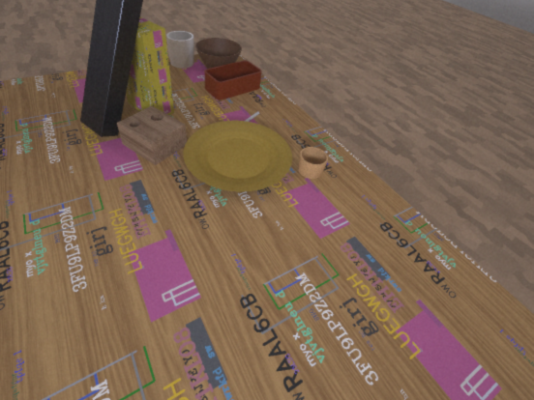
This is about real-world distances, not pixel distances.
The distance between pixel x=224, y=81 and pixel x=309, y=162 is 278 millimeters.
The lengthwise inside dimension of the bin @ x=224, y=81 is 113 millimeters.
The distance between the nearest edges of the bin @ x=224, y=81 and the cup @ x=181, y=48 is 99 millimeters.
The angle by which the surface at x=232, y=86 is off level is 90°.
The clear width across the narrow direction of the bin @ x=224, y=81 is 59 millimeters.
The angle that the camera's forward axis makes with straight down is 41°.
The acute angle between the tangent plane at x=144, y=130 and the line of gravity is 89°.
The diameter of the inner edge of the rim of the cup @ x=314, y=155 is 42 millimeters.
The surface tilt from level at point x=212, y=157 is 2°.
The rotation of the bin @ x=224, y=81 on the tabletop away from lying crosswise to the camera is 39°.
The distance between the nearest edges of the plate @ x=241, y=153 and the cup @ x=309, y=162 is 12 millimeters.
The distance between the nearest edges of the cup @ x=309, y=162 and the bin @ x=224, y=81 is 245 millimeters.
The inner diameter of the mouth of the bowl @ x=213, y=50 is 108 millimeters.
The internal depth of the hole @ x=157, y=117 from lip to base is 10 millimeters.
